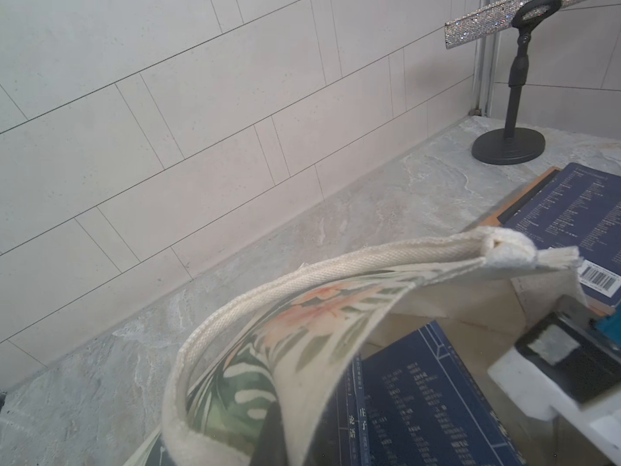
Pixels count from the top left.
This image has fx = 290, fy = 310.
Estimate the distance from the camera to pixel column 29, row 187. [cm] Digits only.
39.8

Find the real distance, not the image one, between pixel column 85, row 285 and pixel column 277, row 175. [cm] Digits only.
39.3

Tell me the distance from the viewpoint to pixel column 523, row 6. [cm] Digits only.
46.5

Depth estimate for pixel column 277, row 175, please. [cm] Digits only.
57.8

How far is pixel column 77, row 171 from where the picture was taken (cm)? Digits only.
41.9

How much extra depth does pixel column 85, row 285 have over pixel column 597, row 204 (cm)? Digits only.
11.3

